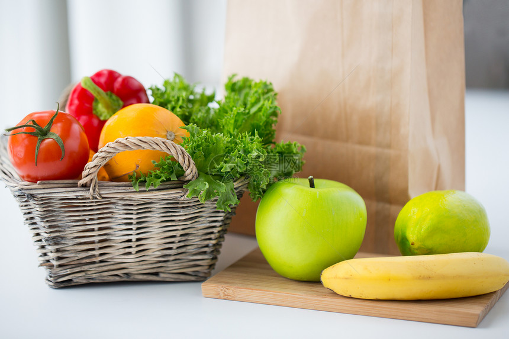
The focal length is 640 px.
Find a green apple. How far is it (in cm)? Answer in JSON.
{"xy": [309, 226], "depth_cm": 50.9}
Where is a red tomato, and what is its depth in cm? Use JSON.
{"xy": [48, 147], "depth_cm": 51.0}
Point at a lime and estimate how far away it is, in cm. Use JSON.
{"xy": [441, 224], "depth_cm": 52.5}
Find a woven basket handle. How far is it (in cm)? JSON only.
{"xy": [134, 146], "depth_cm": 47.8}
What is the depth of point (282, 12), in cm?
66.0
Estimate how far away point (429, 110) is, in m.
0.61
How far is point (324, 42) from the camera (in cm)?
62.9
